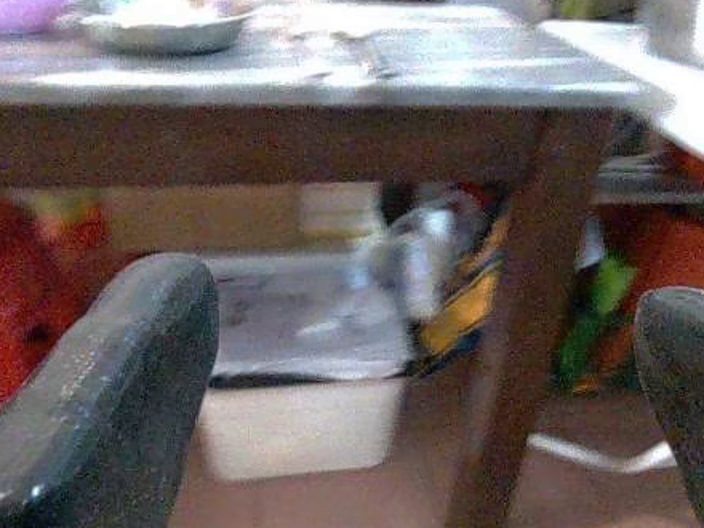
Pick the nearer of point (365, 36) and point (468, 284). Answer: point (365, 36)
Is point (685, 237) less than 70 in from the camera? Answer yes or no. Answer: yes
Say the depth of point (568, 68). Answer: 23.6 in
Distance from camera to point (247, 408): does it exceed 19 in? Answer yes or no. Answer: yes
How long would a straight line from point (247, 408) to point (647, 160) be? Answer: 26.9 in
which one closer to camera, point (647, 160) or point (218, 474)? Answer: point (647, 160)
